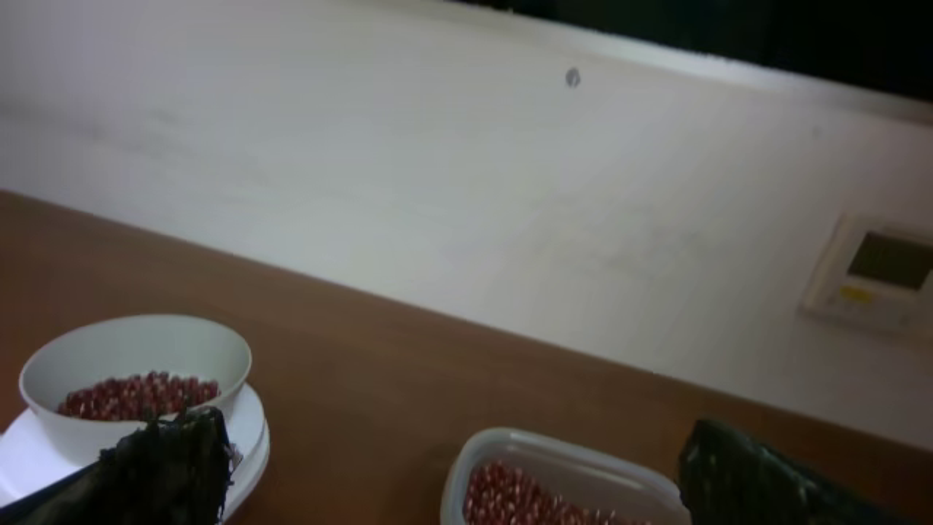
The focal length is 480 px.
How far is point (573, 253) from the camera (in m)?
0.609
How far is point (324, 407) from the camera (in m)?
0.424
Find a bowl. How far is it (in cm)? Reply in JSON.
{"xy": [182, 344], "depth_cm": 34.9}
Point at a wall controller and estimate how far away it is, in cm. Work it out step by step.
Pixel: (869, 290)
Endpoints: (865, 327), (891, 224)
Apparent size = sqrt((891 - 865)^2 + (327 - 224)^2) = 106 px
Real size: about 12.4 cm
Distance from the camera = focal length * real size / apparent size = 480 * 12.4 / 106 = 56.2 cm
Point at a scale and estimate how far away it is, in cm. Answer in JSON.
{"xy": [34, 465], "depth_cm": 26.5}
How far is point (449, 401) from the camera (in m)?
0.476
